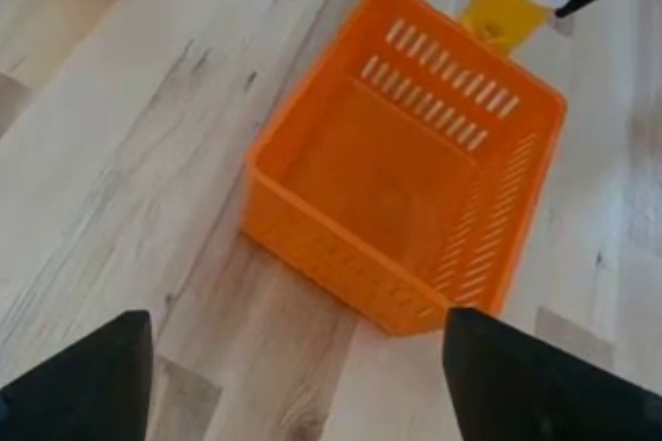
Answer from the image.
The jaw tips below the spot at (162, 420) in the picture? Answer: no
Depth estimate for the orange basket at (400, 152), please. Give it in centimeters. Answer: 35.5 cm
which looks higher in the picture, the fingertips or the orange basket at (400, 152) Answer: the orange basket at (400, 152)
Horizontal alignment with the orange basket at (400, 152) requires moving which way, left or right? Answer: right
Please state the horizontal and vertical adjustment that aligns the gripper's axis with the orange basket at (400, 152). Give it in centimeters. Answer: right by 7.2 cm, down by 3.0 cm
